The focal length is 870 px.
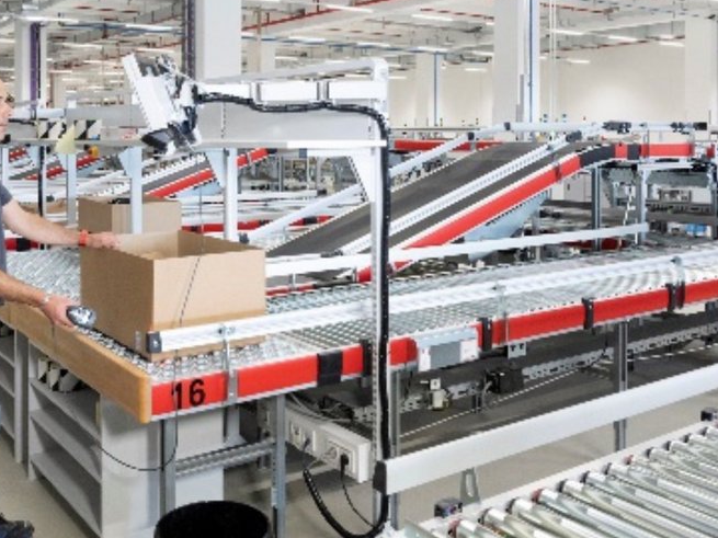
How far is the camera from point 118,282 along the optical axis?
270 centimetres

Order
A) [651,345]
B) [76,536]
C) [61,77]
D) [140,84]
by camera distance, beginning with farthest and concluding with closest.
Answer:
[61,77] > [651,345] > [76,536] > [140,84]

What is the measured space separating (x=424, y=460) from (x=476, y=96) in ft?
80.2

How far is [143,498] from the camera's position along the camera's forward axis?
10.0 feet

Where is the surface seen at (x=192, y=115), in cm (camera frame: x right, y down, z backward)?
(-51, -47, -260)

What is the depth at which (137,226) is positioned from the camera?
3668mm

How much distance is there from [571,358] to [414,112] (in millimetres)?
20743

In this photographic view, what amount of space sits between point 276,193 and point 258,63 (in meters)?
10.2

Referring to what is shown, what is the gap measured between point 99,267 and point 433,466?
1473mm

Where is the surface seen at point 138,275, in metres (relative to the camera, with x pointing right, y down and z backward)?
(-0.66, 0.02, -2.56)

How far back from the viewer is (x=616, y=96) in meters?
22.6

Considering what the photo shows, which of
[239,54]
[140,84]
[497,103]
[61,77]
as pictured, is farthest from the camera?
[61,77]

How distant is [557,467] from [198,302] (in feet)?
7.18

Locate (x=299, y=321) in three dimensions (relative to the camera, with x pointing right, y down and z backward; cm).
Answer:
(-19, 17, -278)

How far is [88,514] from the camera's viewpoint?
315 centimetres

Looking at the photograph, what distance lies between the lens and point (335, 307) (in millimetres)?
2959

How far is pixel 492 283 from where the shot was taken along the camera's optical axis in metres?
3.46

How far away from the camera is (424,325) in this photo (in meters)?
3.19

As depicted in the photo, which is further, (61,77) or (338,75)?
(61,77)

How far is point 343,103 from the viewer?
254 centimetres

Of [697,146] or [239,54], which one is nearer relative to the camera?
[697,146]

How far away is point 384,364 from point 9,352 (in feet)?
7.69

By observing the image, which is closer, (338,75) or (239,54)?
(338,75)
